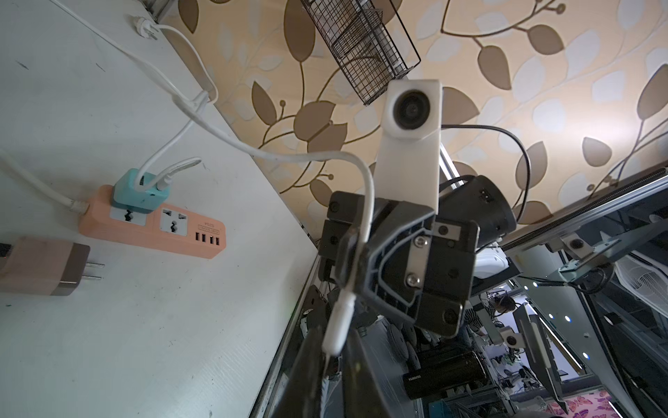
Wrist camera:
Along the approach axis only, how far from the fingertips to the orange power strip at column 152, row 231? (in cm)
Approx. 17.6 centimetres

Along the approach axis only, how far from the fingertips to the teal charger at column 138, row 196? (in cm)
Approx. 16.9 centimetres

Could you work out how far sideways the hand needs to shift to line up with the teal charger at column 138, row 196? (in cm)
Left by 21.0 centimetres

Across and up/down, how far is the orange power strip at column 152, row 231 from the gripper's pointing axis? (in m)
Left by 0.217 metres, down by 0.062 metres

